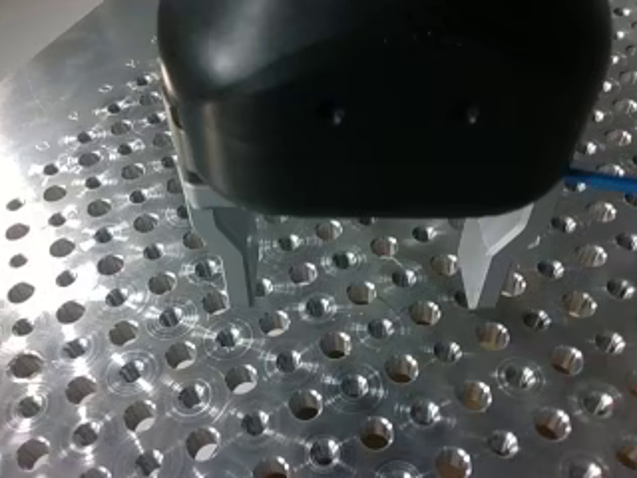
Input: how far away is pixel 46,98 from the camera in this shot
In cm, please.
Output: 26.2
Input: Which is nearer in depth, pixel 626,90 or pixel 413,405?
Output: pixel 413,405
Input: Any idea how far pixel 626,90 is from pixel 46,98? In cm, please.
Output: 23.8
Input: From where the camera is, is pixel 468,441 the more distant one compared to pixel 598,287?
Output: nope
